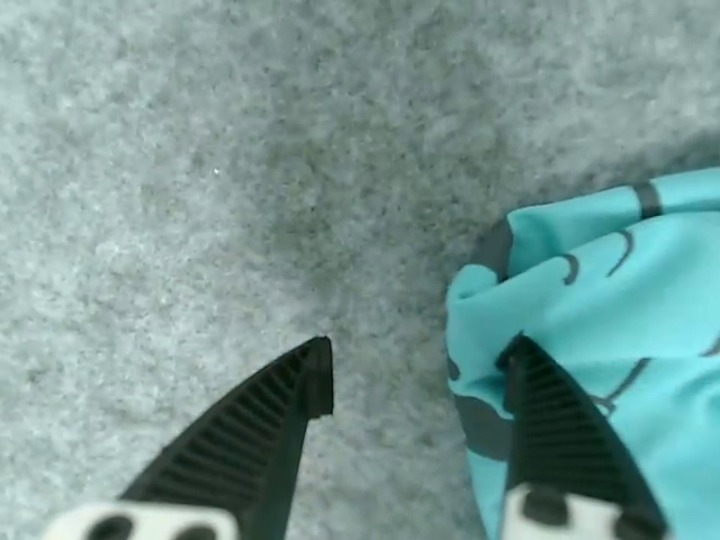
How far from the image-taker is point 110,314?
141mm

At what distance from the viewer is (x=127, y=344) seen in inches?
5.62

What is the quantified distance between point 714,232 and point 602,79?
4.3 centimetres

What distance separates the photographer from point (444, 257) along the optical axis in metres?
0.134

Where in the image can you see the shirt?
(608, 282)

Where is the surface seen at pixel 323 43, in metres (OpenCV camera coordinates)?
(-0.008, -0.054, 0.121)

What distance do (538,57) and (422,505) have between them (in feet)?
0.417

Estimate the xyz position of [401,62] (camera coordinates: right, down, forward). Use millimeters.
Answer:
(10, -50, 122)

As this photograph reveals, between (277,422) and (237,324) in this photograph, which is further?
(237,324)

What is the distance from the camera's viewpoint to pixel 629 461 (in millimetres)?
83

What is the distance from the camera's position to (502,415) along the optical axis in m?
0.123

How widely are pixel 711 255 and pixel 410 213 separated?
0.068 meters

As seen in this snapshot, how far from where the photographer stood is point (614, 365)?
0.121 meters

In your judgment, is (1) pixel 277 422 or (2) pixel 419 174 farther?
(2) pixel 419 174

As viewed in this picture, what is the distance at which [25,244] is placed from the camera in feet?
0.446

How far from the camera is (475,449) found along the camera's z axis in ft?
0.426

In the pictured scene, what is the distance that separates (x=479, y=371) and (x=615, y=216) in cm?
4.8

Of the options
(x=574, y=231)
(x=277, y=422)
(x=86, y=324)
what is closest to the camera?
(x=277, y=422)
